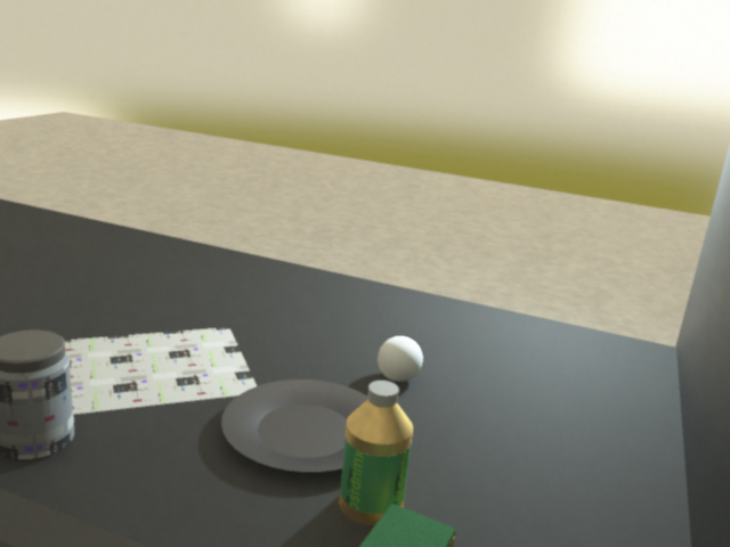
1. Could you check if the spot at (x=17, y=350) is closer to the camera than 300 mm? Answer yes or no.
No
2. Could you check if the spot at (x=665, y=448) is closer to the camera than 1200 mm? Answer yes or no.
Yes
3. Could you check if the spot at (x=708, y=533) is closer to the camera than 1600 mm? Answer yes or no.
Yes
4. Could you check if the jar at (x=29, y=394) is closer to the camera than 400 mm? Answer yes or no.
No
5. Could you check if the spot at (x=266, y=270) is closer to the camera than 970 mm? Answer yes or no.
No
